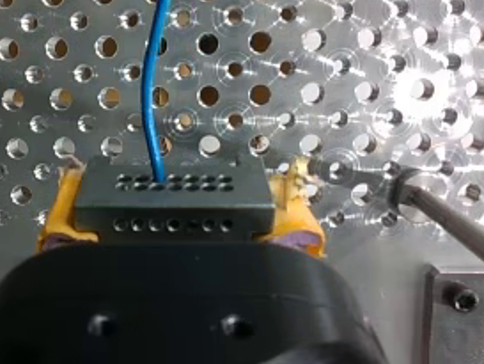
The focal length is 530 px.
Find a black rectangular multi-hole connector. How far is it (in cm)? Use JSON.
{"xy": [211, 201], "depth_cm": 11.1}
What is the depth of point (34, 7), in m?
0.210
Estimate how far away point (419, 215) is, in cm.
21.0
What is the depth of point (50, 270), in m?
0.082
